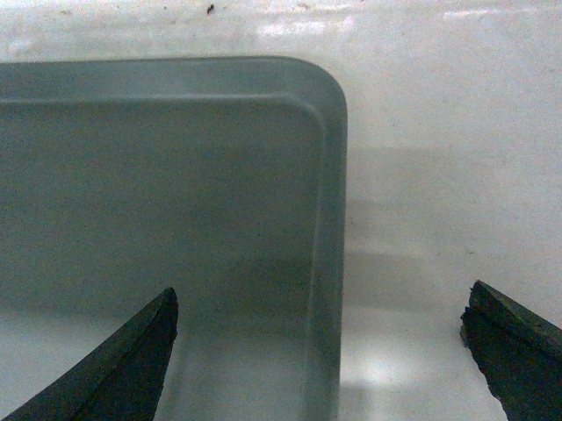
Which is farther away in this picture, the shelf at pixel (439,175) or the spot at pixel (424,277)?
the shelf at pixel (439,175)

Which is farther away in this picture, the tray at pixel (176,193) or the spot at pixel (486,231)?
the tray at pixel (176,193)

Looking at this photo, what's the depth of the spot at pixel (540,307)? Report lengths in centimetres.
10.5 centimetres

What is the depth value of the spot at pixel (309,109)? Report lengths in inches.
6.1 inches

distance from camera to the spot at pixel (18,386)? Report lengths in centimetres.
11.1 centimetres

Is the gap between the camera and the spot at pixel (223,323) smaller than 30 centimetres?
yes

